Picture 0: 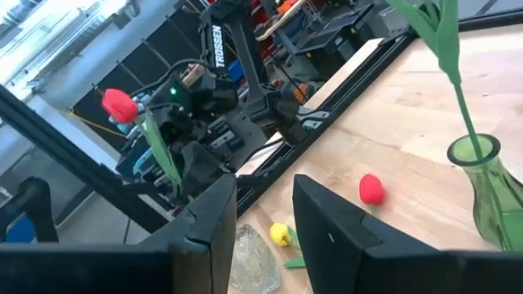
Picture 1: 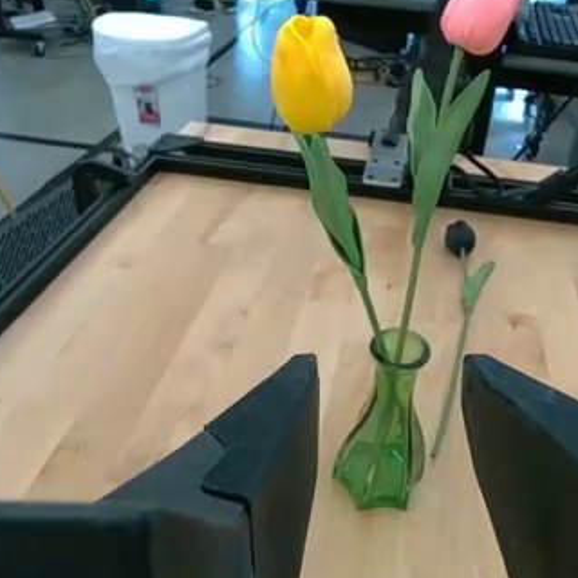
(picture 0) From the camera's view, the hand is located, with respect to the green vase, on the left.
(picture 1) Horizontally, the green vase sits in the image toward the right.
